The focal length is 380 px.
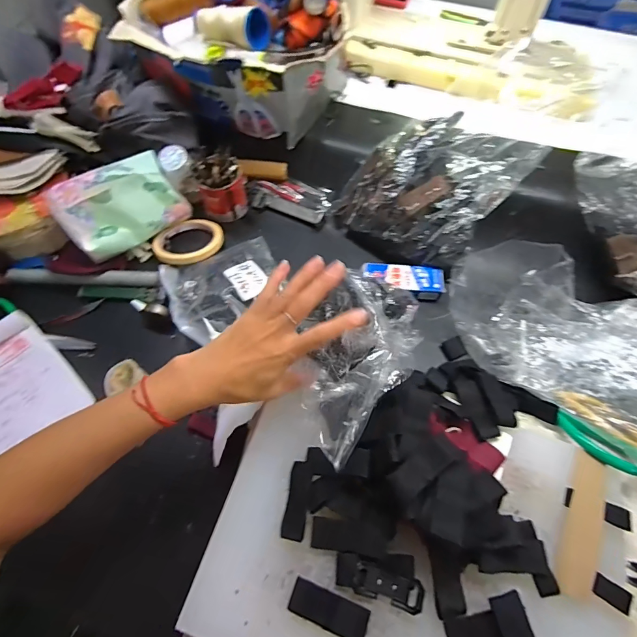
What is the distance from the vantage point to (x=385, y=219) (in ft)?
1.67

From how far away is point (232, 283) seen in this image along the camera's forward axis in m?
0.46

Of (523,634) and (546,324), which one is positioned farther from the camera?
(546,324)

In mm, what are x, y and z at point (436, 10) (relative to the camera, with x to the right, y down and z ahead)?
(231, -604, 737)

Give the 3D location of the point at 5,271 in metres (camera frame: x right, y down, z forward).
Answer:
(-0.419, -0.063, 0.503)

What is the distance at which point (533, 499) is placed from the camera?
1.185 ft

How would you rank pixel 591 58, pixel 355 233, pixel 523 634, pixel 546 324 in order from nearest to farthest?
pixel 523 634 < pixel 546 324 < pixel 355 233 < pixel 591 58

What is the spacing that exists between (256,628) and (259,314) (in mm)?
262

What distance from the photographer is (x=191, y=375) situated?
1.038ft

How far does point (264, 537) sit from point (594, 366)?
407 millimetres

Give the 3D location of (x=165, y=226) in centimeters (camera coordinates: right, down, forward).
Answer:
(-21.5, -13.0, 53.0)

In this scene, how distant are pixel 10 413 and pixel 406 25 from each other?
841 mm

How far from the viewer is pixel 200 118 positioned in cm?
53.3

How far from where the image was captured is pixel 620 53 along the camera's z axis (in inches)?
26.97

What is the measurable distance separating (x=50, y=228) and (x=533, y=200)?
658mm

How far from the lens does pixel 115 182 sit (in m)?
0.48

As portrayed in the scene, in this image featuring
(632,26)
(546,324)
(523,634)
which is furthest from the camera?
(632,26)

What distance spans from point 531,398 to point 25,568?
51.2cm

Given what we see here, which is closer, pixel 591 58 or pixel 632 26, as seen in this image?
pixel 591 58

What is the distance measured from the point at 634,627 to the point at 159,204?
0.69m

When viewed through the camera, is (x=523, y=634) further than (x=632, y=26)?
No

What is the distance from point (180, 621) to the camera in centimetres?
31.4

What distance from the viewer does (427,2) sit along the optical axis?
0.76 metres
